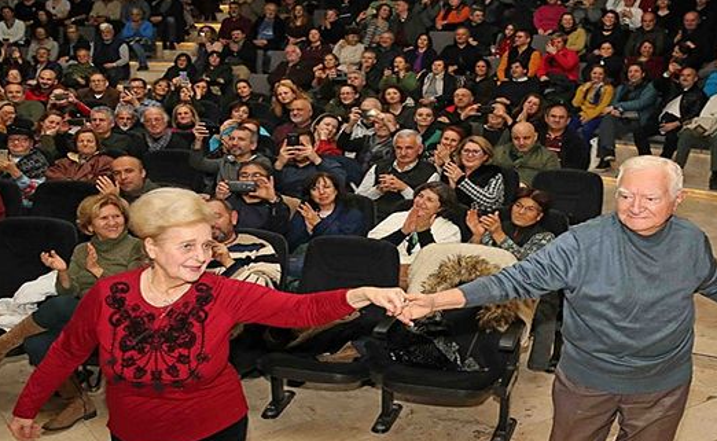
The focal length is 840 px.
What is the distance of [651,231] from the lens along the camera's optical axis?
241 centimetres

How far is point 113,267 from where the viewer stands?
12.8ft

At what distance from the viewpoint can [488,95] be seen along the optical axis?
342 inches

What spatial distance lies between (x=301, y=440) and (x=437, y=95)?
574cm

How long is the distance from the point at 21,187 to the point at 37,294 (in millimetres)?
2026

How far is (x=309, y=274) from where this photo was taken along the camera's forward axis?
4.13 metres

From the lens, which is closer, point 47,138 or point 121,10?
point 47,138

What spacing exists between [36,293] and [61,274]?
0.76 ft

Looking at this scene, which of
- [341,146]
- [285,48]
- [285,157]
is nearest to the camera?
[285,157]

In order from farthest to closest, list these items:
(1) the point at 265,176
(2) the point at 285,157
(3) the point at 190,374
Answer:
(2) the point at 285,157, (1) the point at 265,176, (3) the point at 190,374

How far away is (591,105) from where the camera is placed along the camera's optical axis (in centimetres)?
844

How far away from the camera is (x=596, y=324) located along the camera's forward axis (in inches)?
97.6

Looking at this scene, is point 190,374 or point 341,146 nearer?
point 190,374

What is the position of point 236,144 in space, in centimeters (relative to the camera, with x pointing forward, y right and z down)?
(554, -80, -50)

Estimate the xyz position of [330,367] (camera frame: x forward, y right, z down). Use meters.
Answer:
(3.78, -0.13, 0.66)

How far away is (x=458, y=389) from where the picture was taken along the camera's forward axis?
3.48 metres

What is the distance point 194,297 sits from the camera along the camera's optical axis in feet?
7.19

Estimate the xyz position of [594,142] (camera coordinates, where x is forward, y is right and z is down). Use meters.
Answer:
(8.41, 2.30, -0.76)

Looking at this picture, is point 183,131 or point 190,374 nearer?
point 190,374

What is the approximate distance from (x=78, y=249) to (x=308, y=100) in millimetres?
3405

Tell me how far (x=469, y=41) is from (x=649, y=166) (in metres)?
7.62

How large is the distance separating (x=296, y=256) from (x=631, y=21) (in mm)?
6814

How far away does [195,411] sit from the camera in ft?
7.25
